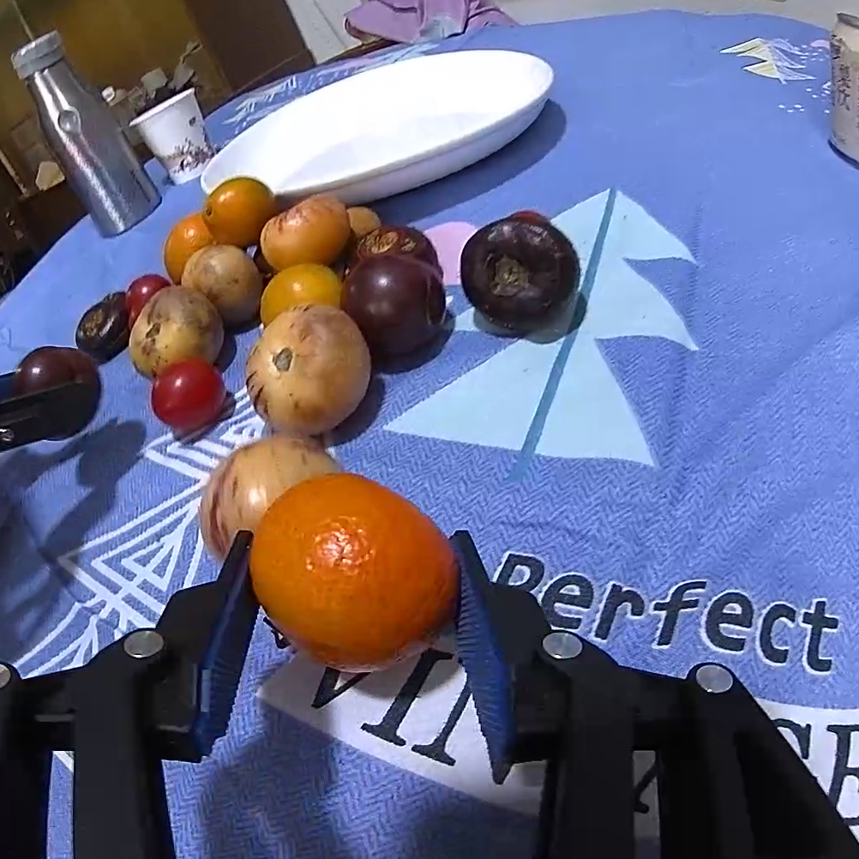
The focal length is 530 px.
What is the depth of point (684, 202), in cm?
20.3
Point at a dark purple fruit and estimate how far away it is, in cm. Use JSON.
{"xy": [521, 269], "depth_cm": 17.3}
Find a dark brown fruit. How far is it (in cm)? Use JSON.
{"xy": [393, 297], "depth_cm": 17.8}
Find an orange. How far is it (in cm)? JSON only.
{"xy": [354, 575], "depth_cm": 9.2}
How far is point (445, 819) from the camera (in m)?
0.091
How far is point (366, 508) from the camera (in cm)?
10.0
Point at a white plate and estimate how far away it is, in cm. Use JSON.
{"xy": [387, 130], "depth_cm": 35.7}
